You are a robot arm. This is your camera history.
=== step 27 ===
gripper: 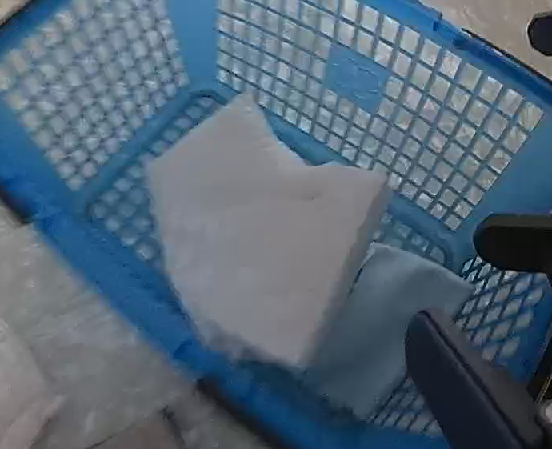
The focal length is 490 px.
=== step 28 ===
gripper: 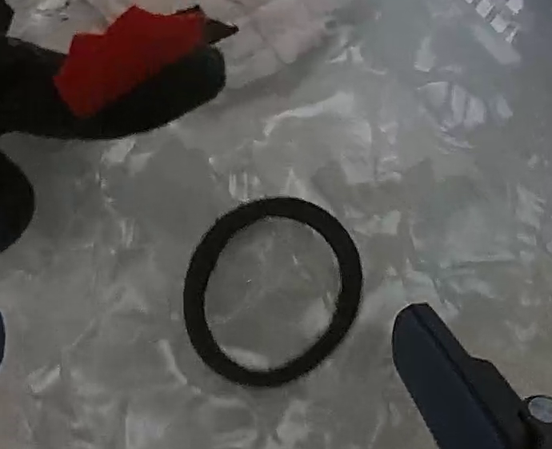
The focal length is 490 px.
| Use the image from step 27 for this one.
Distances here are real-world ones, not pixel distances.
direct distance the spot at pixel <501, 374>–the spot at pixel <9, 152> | 21 cm |
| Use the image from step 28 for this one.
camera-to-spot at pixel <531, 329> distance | 13 cm |
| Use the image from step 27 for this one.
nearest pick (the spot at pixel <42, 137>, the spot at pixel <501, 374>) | the spot at pixel <501, 374> |
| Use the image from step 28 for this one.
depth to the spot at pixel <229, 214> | 12 cm |
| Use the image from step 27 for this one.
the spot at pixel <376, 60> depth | 24 cm |
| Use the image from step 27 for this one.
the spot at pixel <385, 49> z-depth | 23 cm |
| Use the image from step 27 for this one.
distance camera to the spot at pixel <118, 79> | 27 cm |
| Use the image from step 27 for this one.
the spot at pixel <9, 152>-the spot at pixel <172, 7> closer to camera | the spot at pixel <9, 152> |
